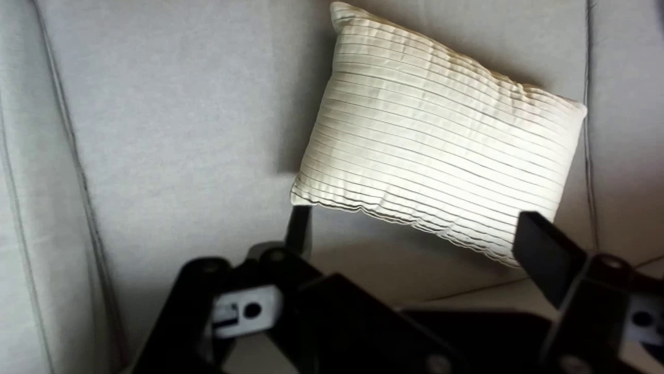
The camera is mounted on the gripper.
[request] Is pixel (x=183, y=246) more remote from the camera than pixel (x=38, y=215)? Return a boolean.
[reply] true
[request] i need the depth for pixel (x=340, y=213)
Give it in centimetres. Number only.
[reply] 59.6
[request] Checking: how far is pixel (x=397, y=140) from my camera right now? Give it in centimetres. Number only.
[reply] 49.1
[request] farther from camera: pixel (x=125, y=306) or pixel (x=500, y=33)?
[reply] pixel (x=500, y=33)
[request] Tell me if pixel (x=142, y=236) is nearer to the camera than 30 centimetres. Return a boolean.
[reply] false
